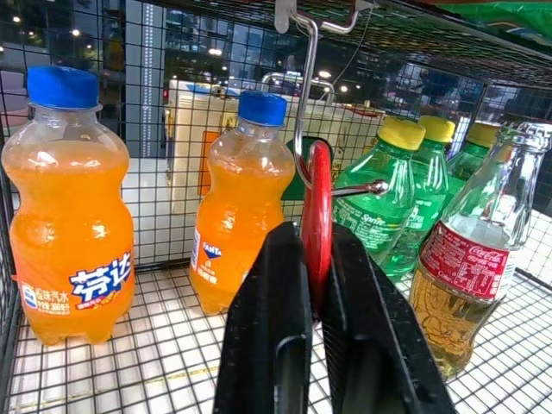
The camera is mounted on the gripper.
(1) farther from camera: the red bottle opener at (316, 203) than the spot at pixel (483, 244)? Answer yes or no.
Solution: no
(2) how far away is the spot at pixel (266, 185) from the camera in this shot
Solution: 22.5 cm
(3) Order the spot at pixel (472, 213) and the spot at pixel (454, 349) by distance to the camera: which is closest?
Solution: the spot at pixel (472, 213)
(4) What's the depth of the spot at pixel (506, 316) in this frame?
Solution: 34.2 cm
